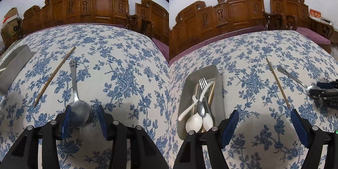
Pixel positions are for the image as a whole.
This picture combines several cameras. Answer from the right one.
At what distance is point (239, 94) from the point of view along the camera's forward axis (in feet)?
0.765

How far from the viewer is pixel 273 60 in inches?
12.28

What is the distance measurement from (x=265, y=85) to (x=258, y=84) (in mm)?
19

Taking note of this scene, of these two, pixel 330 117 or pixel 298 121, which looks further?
pixel 330 117

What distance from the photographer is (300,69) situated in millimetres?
273

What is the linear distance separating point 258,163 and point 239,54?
14.88 inches

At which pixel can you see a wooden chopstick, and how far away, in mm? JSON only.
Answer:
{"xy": [277, 82], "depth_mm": 245}

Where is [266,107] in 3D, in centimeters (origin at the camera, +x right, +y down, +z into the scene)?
(3.0, 5.4, 20.2)

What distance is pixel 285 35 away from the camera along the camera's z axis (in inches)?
19.08

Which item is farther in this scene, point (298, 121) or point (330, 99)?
point (330, 99)

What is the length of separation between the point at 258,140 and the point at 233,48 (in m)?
0.404

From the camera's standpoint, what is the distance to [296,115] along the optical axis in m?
0.092

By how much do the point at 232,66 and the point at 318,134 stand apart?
31.6 cm

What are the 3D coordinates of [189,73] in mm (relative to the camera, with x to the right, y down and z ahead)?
(-301, -53, 332)

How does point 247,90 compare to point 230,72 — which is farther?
point 230,72

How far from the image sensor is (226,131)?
0.252 feet

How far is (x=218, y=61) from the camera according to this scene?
0.348 meters

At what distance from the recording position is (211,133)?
6.9 centimetres
